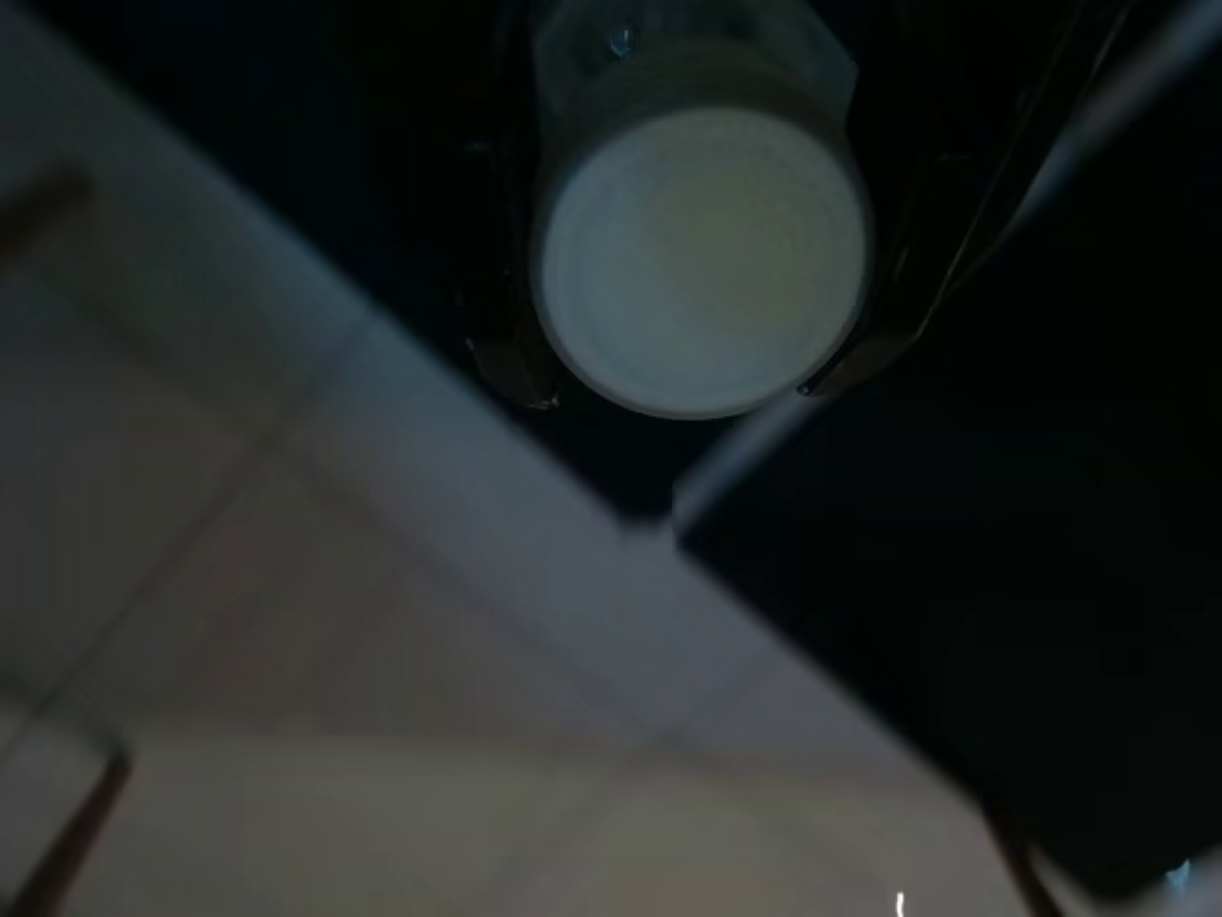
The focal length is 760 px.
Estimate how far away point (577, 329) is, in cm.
7.8
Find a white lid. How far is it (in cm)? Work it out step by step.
Position in the image: (707, 247)
Endpoints: (539, 262), (865, 262)
Size in the image = 865 − 539 = 326 px
Physical size ≈ 3.2 cm
Distance = focal length × physical size / size in the image = 760 × 3.2 / 326 = 7.5 cm
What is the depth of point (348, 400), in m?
0.82
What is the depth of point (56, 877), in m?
0.79
